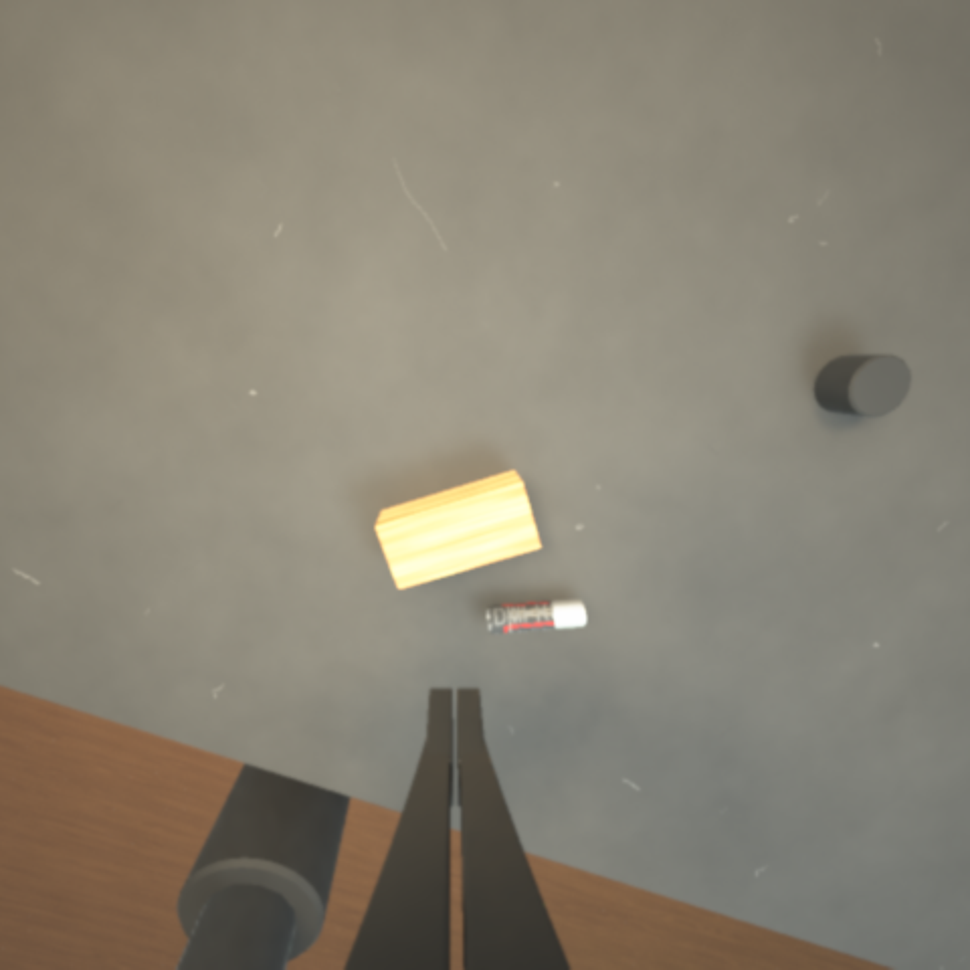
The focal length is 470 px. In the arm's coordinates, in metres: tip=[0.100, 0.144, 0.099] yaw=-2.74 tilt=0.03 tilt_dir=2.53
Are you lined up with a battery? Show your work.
Battery: pixel (536, 615)
Where the gripper would land: (450, 569)
Error right in the picture ≈ 0.044 m
Error up in the picture ≈ -0.031 m
Picture right, in the arm's axes = (cos(yaw), sin(yaw)) = (cos(-2.74), sin(-2.74)) = (-0.920, -0.391)
Picture up, in the arm's axes = (-sin(yaw), cos(yaw)) = (0.391, -0.920)
Move = error right × picture right + error up × picture up = 0.044 × (-0.920, -0.391) + (-0.031) × (0.391, -0.920) = (-0.053, 0.011) m
New position = tip + move = (0.100, 0.144) + (-0.053, 0.011) = (0.047, 0.155) m
Length of the move = √((-0.053)² + 0.011²) = 0.054 m
Lined up (within 0.02 m)? 0.054 ≥ 0.02, so no
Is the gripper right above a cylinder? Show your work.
Cylinder: pixel (863, 384)
Where the gripper would land: (450, 569)
Error right in the picture ≈ 0.183 m
Error up in the picture ≈ 0.085 m
Picture right, in the arm's axes = (cos(yaw), sin(yaw)) = (cos(-2.74), sin(-2.74)) = (-0.920, -0.391)
Picture up, in the arm's axes = (-sin(yaw), cos(yaw)) = (0.391, -0.920)
Move = error right × picture right + error up × picture up = 0.183 × (-0.920, -0.391) + 0.085 × (0.391, -0.920) = (-0.135, -0.150) m
New position = tip + move = (0.100, 0.144) + (-0.135, -0.150) = (-0.035, -0.006) m
Length of the move = √((-0.135)² + (-0.150)²) = 0.202 m
Lined up (within 0.02 m)? 0.202 ≥ 0.02, so no
